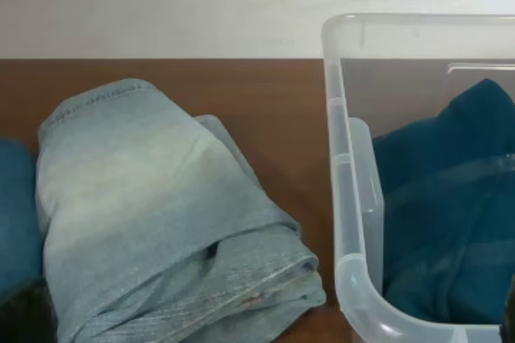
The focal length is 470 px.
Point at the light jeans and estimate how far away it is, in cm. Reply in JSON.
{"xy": [182, 263], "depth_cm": 26.0}
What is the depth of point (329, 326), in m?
0.281
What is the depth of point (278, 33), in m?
0.607
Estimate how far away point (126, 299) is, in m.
0.241
